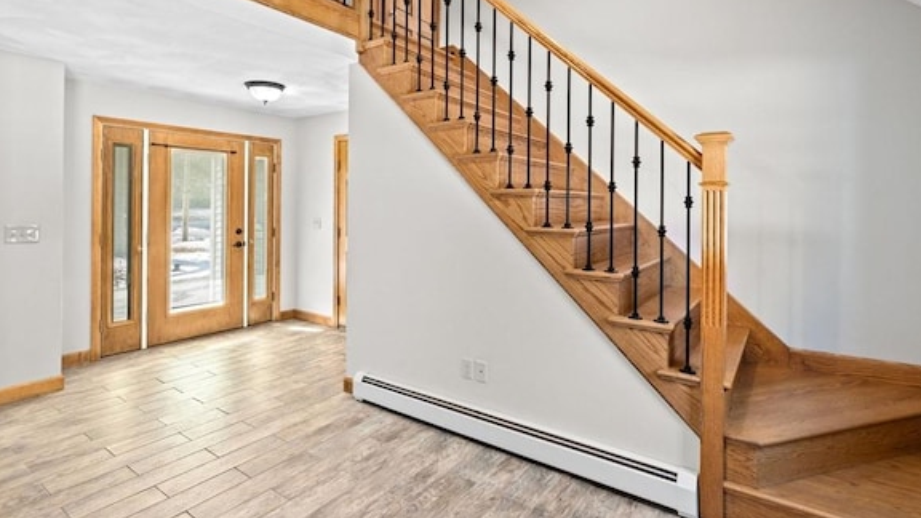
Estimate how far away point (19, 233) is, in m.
3.280
